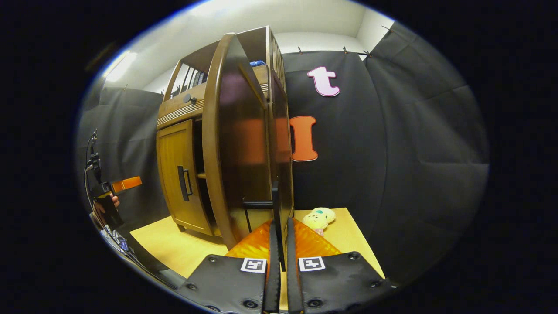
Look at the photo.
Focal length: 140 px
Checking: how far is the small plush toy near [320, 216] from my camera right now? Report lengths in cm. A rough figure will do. 62 cm
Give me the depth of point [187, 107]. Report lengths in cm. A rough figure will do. 42 cm
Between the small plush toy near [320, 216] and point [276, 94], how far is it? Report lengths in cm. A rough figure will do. 64 cm
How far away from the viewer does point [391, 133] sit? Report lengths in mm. 700 mm
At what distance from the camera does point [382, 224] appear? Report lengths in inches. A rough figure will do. 28 in
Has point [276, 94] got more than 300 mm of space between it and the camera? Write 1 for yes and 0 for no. 1
